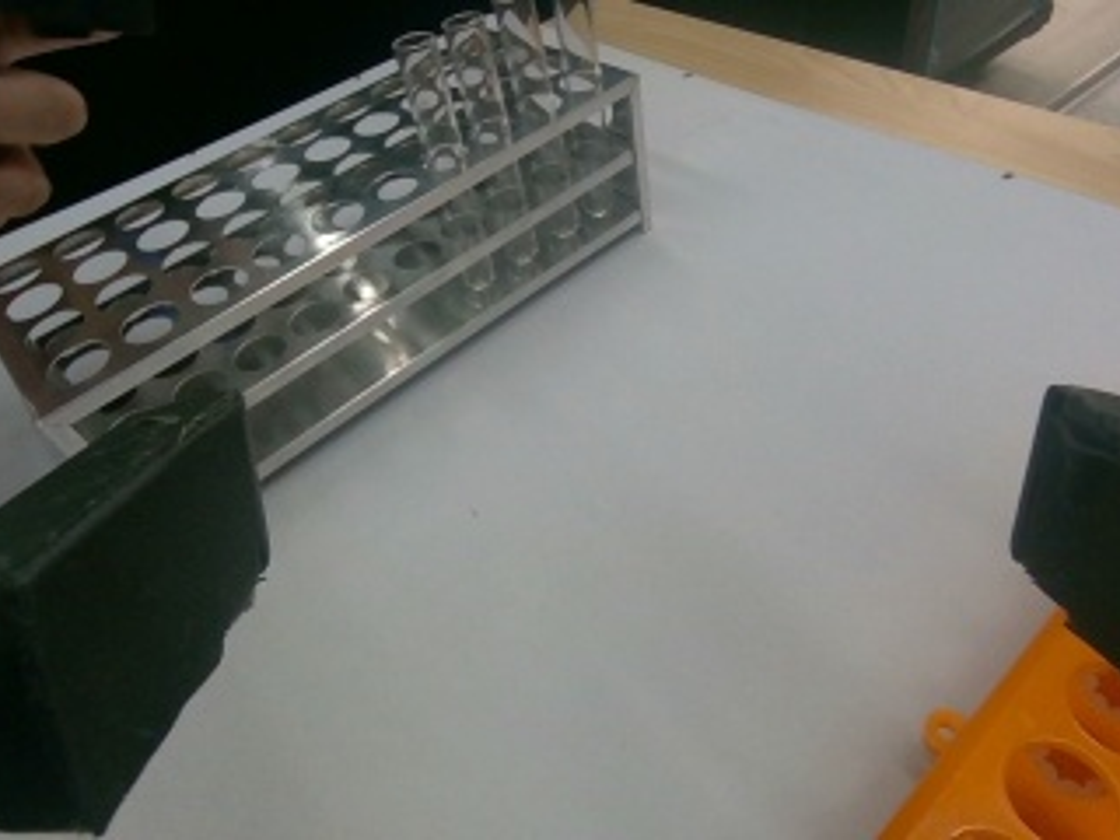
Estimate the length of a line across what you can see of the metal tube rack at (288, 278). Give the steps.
True size: about 24.2 cm
Edges: (38, 418), (639, 117)
Size in the image = sqrt((639 - 38)^2 + (418 - 117)^2) = 672 px
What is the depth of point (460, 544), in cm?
25.4
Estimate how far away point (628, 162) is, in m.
0.327
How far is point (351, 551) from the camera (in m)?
0.258
